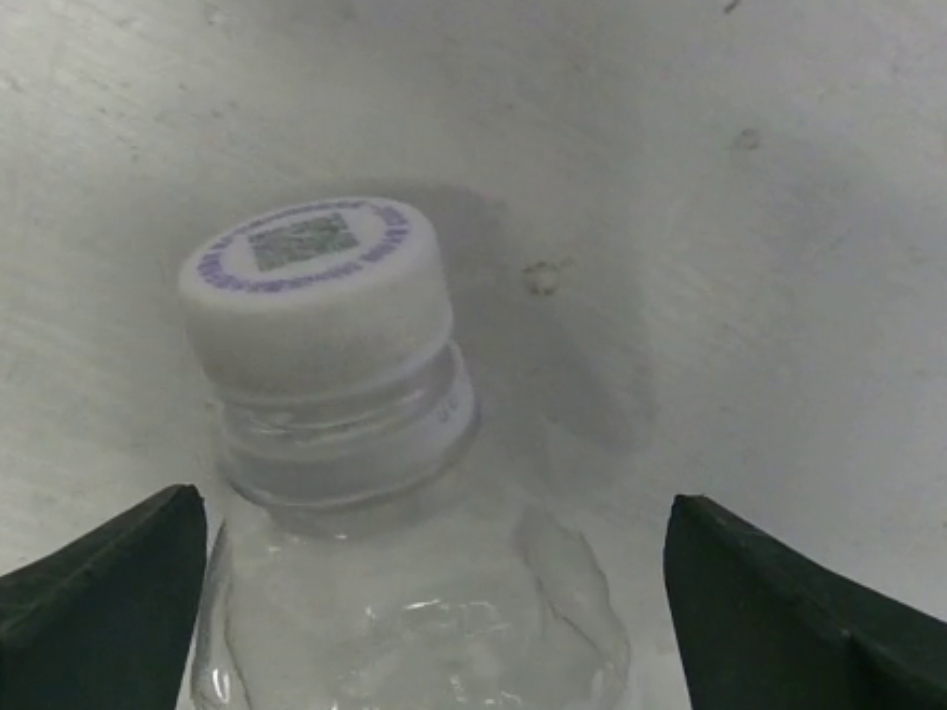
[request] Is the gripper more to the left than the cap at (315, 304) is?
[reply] nope
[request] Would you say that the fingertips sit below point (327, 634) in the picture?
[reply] nope
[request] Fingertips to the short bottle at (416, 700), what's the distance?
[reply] 31 mm
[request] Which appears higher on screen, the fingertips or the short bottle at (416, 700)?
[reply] the fingertips
